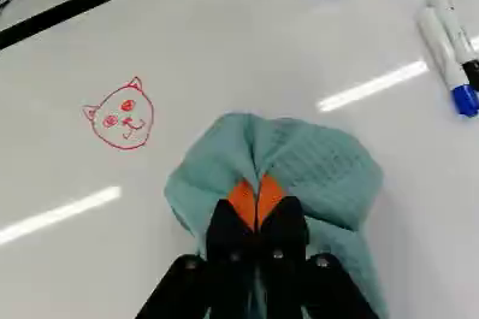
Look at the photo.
> Suppose two grippers wait at opposite side edges of the image. Which one, left or right, has the shorter reach to the green towel @ (x=319, y=164)?
right
> Which half of the photo should I crop off to remove the green towel @ (x=319, y=164), right or left?
right
